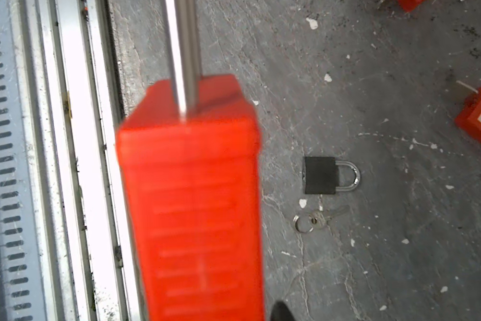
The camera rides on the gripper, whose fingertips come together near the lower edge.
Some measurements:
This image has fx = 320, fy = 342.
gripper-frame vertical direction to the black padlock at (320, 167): Down
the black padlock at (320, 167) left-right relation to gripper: Right
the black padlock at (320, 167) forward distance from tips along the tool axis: 18.4 cm
